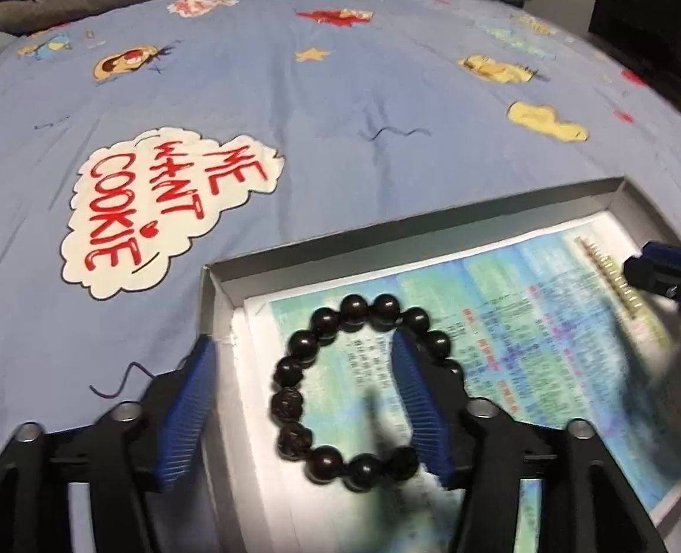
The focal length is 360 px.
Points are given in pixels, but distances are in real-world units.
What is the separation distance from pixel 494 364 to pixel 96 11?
0.998 m

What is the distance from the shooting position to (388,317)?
163 millimetres

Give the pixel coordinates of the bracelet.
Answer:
(364, 391)

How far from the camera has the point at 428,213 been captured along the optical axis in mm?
167

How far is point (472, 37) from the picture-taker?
0.479 meters

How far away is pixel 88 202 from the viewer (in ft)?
0.639

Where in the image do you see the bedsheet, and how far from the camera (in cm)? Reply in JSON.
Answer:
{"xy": [335, 96], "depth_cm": 29.9}

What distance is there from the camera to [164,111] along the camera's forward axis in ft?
0.887

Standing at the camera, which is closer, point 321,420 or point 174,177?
point 321,420

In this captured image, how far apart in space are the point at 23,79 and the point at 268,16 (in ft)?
1.361

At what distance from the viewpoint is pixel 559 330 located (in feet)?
0.555

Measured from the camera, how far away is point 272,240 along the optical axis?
193mm

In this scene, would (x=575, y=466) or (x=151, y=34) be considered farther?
(x=151, y=34)

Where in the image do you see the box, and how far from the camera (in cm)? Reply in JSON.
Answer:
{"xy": [423, 225], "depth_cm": 17.1}

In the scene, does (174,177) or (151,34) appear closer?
(174,177)

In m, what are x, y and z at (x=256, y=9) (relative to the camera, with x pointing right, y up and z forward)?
(-0.141, 0.479, 0.505)

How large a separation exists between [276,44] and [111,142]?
26.1cm

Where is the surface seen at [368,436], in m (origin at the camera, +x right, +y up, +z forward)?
(0.012, -0.065, 0.137)

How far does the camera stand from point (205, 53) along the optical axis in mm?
362

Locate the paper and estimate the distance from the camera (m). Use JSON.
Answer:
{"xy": [569, 361], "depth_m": 0.159}

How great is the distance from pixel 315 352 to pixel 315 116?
0.670ft
